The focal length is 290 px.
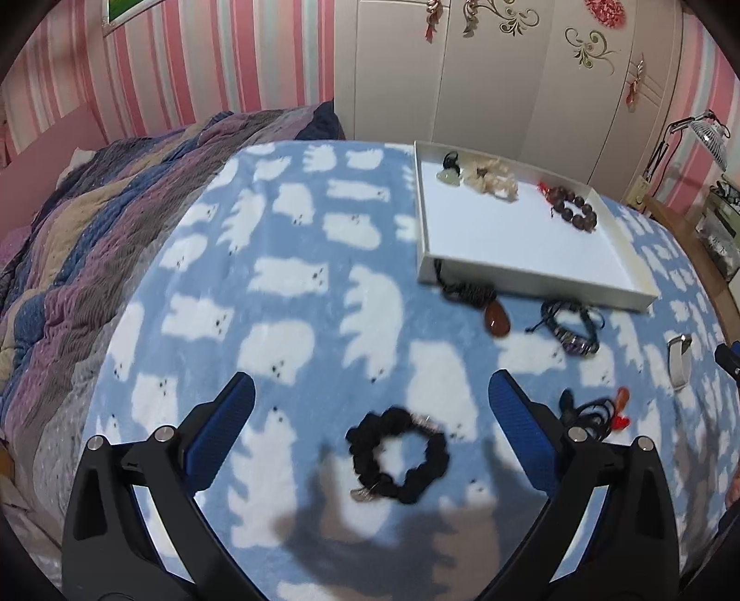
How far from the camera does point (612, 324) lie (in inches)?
9.36

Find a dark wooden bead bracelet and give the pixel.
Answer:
(571, 208)

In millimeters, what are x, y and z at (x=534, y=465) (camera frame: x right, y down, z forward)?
(49, 51, 64)

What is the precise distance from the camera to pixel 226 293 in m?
0.234

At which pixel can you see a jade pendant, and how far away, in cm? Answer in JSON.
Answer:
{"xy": [447, 175], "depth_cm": 35.6}

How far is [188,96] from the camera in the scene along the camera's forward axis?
127.3 cm

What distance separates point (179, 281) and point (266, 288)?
3.91 inches

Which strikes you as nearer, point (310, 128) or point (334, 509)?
point (334, 509)

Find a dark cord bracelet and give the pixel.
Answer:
(571, 323)

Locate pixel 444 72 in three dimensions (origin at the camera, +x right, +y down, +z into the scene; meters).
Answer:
(0.274, -0.817, 0.786)

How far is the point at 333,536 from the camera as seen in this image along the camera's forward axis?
13.1cm

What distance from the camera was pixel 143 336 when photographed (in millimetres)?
200

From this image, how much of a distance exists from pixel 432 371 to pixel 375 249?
0.421 feet

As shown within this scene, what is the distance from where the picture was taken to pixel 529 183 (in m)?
0.384

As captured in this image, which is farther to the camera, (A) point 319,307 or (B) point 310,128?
(B) point 310,128

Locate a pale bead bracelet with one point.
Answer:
(492, 178)

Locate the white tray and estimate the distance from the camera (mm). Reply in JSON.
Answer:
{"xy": [527, 241], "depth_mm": 302}

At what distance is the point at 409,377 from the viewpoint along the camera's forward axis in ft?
0.661

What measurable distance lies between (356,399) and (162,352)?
170 millimetres

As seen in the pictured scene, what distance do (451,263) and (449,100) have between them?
0.996 metres

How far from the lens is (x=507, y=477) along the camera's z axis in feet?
0.510

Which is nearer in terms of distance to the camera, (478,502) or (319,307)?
(478,502)

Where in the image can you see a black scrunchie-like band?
(397, 455)
